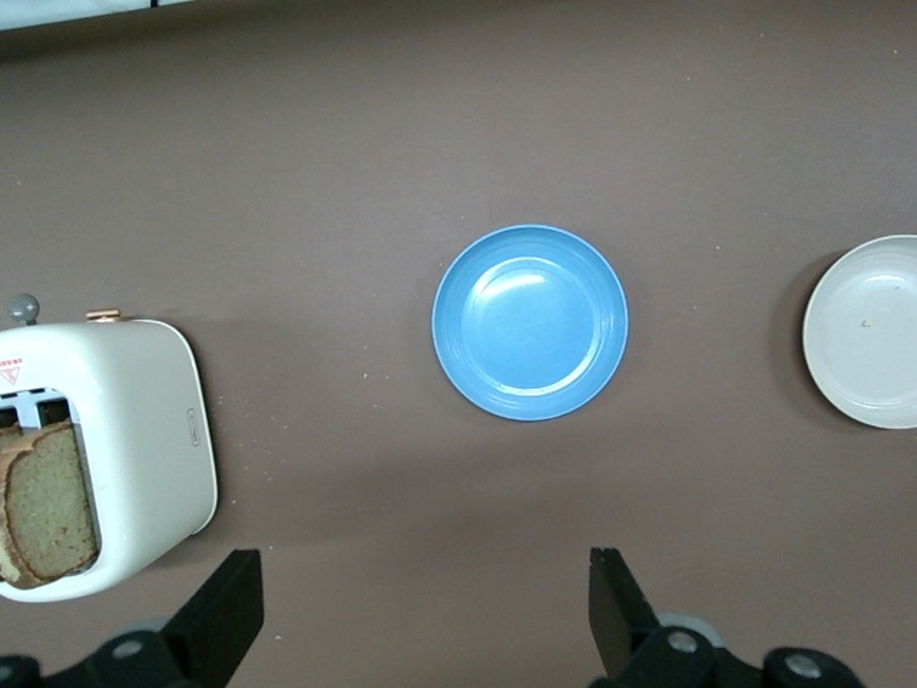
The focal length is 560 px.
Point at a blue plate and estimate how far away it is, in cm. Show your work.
Position in the image: (530, 307)
Opposite edges: (530, 225), (530, 420)
Apparent size = 420 − 225 = 195 px
Real size ≈ 19.9 cm
Distance = focal length × real size / apparent size = 560 × 19.9 / 195 = 57.1 cm
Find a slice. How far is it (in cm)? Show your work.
Position in the image: (49, 543)
Opposite edges: (24, 436), (53, 580)
Apparent size = √((53 − 24)² + (580 − 436)²) = 147 px
Real size ≈ 10.6 cm
Distance = focal length × real size / apparent size = 560 × 10.6 / 147 = 40.4 cm
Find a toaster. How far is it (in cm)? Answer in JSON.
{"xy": [116, 373], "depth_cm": 45.8}
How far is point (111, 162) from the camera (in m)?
0.58
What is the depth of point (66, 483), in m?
0.42
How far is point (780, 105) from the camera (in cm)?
57.4
